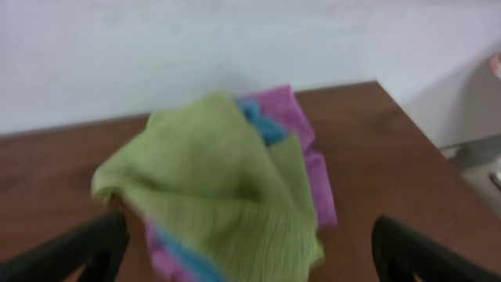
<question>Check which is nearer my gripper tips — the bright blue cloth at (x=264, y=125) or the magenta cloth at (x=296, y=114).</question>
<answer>The bright blue cloth.</answer>
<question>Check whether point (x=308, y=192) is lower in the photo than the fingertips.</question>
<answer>No.</answer>
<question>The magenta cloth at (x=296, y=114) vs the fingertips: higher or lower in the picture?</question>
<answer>Higher.</answer>
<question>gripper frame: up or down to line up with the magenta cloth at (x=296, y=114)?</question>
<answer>Down.</answer>
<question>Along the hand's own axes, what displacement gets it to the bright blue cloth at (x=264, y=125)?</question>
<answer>Right 16 mm, down 24 mm and forward 171 mm.</answer>
